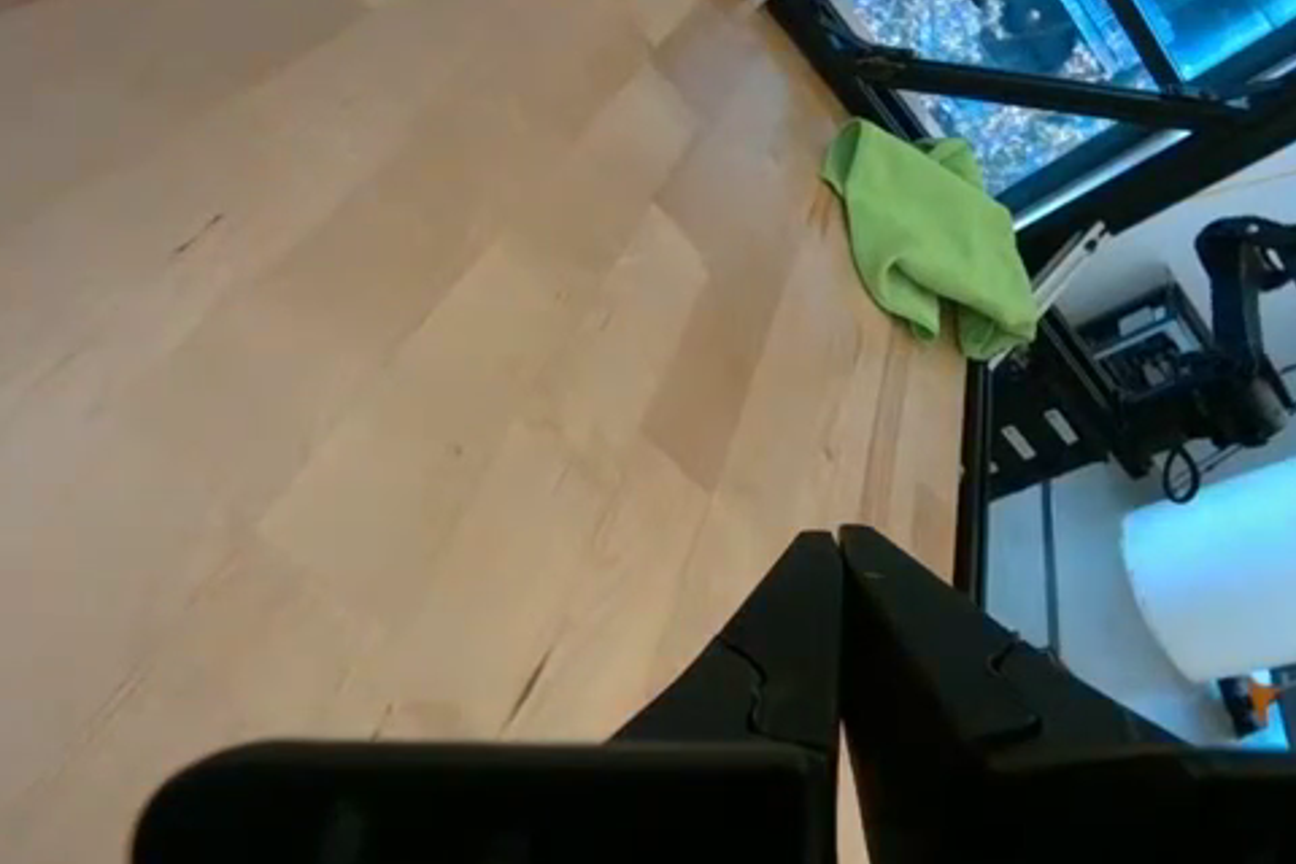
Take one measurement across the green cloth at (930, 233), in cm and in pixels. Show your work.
Real size ≈ 19.0 cm
Edges: (895, 138), (976, 358)
Apparent size = √((976 − 895)² + (358 − 138)²) = 234 px
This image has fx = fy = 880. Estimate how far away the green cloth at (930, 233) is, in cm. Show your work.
Depth = focal length × real size ÷ apparent size = 880 × 19.0 ÷ 234 = 71.5 cm
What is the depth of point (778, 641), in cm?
7.2
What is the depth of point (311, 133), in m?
0.32
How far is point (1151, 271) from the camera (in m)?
3.64
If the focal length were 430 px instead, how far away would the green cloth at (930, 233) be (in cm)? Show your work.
Depth = focal length × real size ÷ apparent size = 430 × 19.0 ÷ 234 = 34.9 cm
